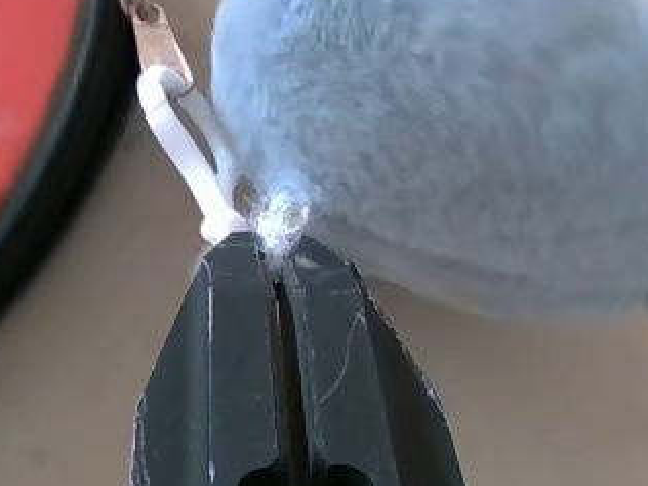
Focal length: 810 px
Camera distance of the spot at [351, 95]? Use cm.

12.6 cm

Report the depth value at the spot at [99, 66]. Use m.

0.175 m

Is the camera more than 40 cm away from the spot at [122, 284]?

No

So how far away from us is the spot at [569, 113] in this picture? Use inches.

4.7 in

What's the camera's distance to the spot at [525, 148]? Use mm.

123 mm

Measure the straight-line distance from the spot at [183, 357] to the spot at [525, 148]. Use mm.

60 mm

